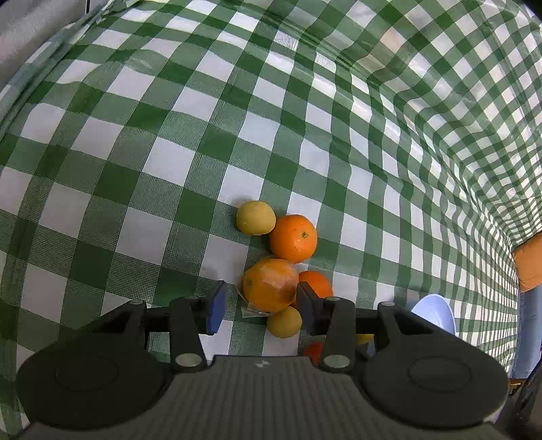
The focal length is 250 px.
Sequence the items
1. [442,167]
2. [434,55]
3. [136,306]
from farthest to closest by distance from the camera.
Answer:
[442,167], [434,55], [136,306]

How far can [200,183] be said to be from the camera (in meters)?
0.182

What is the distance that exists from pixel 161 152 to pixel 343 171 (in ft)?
0.584

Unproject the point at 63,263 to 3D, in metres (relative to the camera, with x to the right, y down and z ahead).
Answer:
(-0.130, 0.024, 0.124)

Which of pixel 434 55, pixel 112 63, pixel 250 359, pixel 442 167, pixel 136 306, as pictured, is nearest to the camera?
pixel 250 359

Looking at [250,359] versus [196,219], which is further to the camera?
[196,219]

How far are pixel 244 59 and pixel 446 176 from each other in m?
0.394

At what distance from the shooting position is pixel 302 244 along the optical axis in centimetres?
18.6

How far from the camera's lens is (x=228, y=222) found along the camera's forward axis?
7.39 inches

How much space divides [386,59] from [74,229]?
16.42 inches

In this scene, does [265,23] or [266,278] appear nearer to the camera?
[266,278]

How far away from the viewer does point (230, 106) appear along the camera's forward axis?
0.206m

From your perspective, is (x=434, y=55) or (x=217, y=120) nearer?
(x=217, y=120)

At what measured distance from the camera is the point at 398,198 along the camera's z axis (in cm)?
28.9

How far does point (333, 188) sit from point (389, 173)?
4.28 inches

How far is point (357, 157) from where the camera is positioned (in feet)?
0.879

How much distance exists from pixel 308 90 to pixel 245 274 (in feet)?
0.713

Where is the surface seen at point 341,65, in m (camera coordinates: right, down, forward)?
(0.112, -0.233, 0.299)

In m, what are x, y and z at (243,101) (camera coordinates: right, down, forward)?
(-0.019, -0.116, 0.214)

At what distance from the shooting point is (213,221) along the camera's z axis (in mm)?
182

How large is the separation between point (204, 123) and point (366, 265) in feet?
0.670

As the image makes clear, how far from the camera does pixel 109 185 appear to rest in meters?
0.148

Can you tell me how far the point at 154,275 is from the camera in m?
0.154
